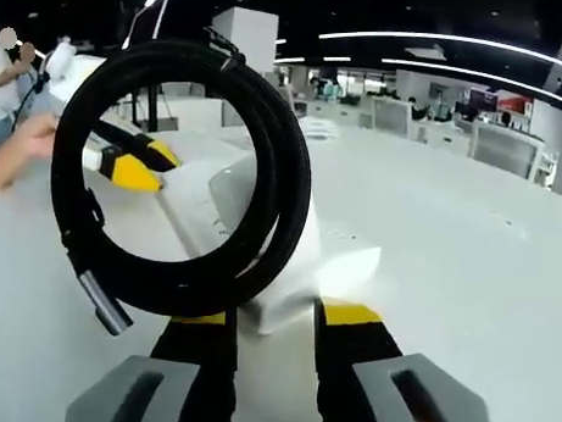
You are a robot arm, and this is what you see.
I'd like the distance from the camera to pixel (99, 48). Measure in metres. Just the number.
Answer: 3.692
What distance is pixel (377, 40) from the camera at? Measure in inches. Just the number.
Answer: 155.6
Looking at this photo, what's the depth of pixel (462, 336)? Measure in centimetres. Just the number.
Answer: 11.4
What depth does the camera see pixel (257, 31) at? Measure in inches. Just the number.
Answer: 155.2
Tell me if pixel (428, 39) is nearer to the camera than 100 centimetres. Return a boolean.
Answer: False
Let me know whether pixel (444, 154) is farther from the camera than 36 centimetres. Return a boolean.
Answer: True
